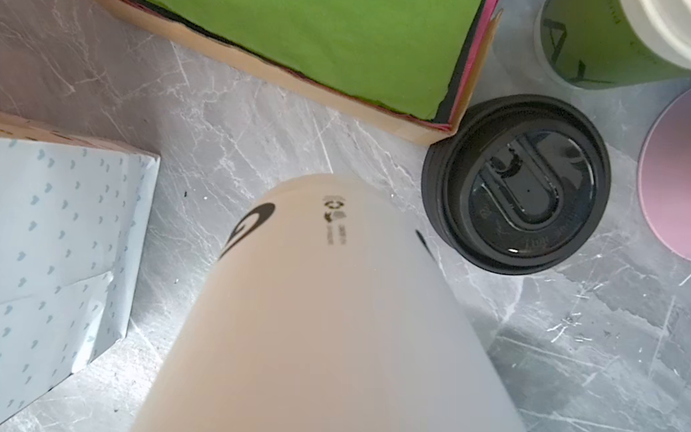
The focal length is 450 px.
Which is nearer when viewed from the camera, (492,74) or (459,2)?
(459,2)

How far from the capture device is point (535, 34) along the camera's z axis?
0.898ft

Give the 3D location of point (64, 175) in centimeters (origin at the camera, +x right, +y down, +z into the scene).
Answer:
(-11.7, -1.5, 18.2)

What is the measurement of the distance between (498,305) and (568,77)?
13.1cm

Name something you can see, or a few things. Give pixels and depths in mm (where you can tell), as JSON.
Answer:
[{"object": "box", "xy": [257, 62], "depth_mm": 226}, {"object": "lid", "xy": [514, 183], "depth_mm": 228}, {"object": "cup", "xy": [327, 338]}]

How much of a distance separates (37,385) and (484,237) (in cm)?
22.9

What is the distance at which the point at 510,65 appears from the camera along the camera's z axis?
278 millimetres

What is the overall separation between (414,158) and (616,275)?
14.6 cm

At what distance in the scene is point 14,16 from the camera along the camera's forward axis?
0.268 m

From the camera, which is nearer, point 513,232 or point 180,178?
point 513,232

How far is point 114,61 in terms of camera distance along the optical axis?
0.891ft

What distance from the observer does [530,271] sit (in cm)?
24.6

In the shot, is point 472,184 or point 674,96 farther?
point 674,96

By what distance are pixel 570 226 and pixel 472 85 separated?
0.084 metres

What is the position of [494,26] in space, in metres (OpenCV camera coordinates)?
(0.077, -0.090, 0.238)

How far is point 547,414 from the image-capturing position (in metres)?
0.292

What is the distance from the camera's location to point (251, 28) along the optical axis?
0.225 m

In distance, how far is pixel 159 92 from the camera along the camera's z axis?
0.273 m
